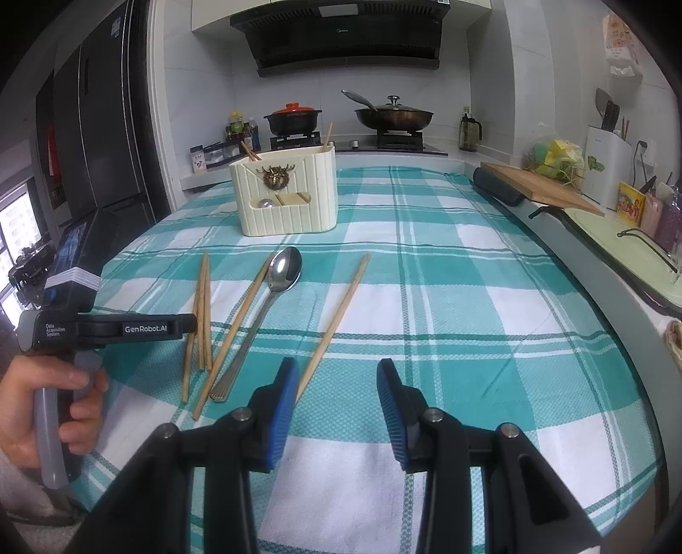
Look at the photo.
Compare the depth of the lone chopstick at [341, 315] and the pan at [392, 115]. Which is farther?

the pan

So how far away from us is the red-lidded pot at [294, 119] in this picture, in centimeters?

around 88.5 cm

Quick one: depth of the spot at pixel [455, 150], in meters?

around 0.964 m

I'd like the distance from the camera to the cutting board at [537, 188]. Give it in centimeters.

around 37.5 cm

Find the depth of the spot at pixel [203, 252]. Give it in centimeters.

around 39.1 cm

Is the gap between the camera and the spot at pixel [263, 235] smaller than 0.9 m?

yep

